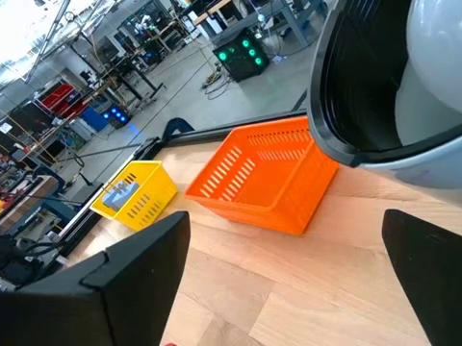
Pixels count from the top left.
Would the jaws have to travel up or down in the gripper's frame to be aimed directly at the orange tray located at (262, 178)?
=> Move the gripper down.
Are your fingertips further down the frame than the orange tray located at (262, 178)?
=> Yes.
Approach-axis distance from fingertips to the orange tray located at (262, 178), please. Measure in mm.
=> About 258 mm, forward only.
